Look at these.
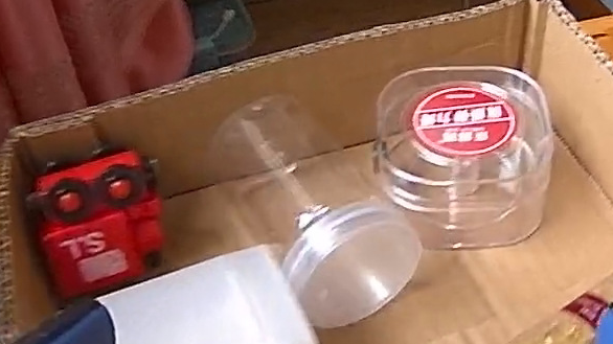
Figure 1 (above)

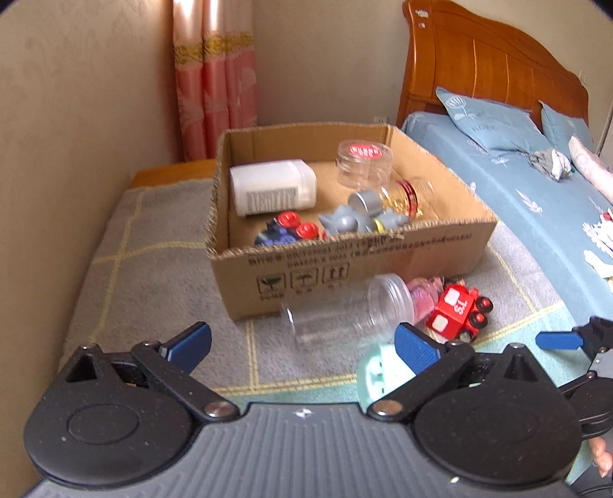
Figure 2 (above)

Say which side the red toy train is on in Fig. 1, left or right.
left
